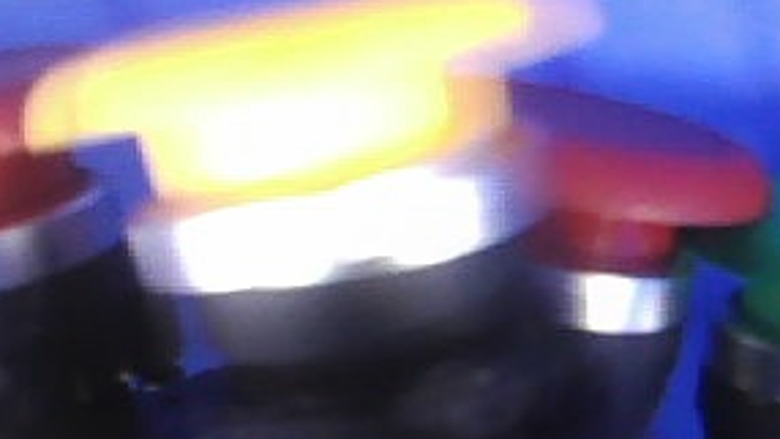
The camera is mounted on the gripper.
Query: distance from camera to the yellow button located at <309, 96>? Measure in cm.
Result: 10 centimeters.
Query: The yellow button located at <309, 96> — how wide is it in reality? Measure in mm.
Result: 13 millimeters.
